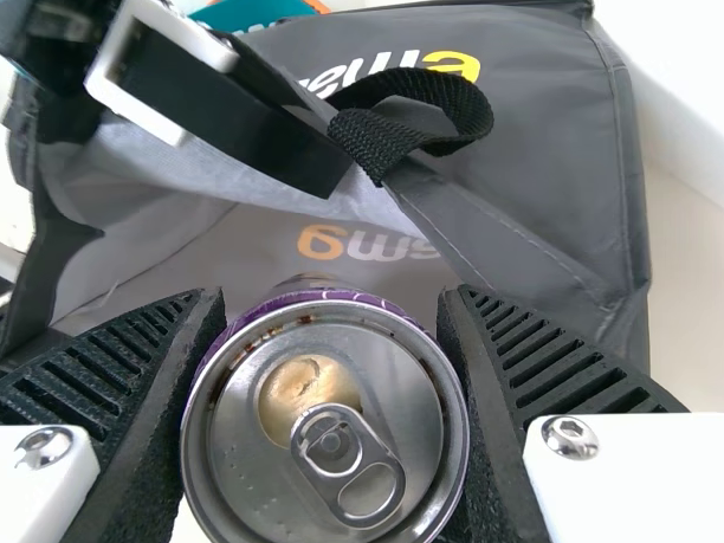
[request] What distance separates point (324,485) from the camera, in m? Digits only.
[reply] 0.08
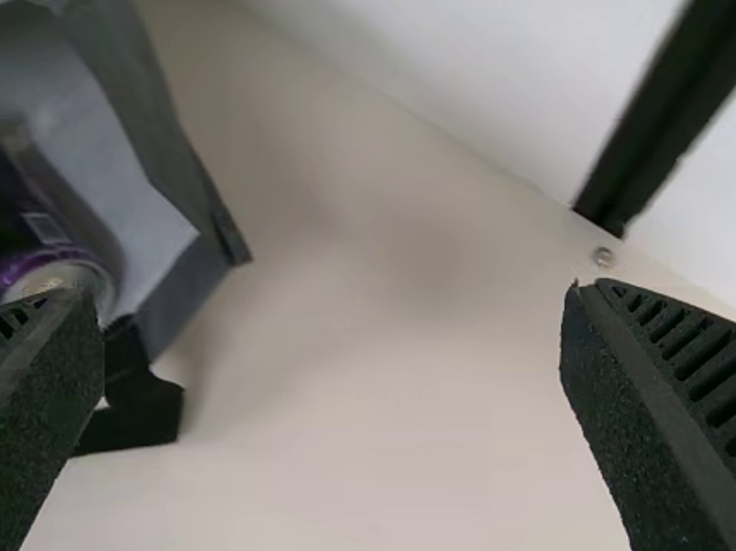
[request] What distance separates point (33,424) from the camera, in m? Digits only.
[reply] 0.09
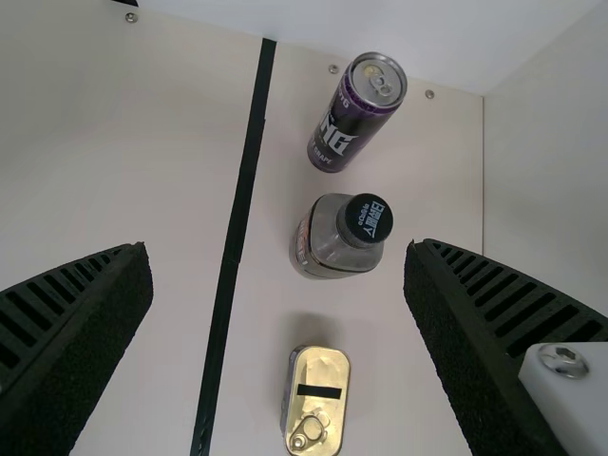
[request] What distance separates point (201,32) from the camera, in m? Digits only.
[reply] 0.46
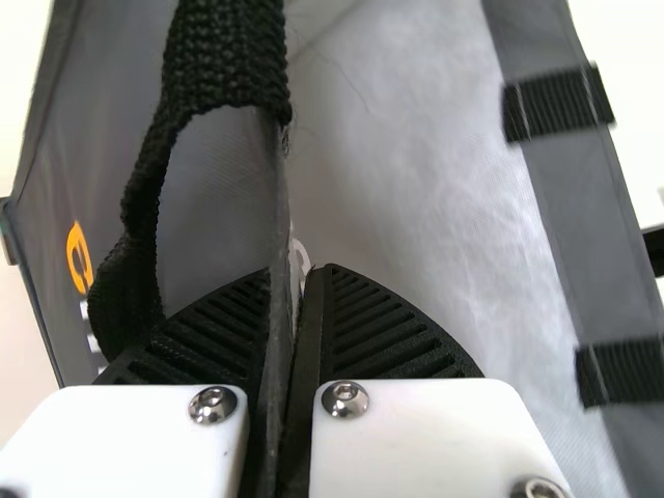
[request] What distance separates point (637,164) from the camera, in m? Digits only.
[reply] 0.31
